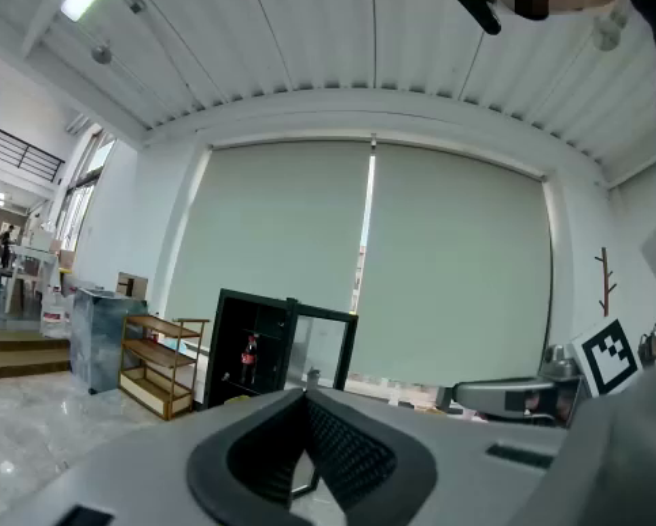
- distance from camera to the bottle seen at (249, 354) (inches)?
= 34.1
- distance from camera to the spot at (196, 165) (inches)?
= 75.7
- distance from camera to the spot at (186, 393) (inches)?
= 47.3
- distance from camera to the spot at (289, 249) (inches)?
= 65.4
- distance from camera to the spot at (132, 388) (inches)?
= 40.1
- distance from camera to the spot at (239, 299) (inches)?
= 33.8
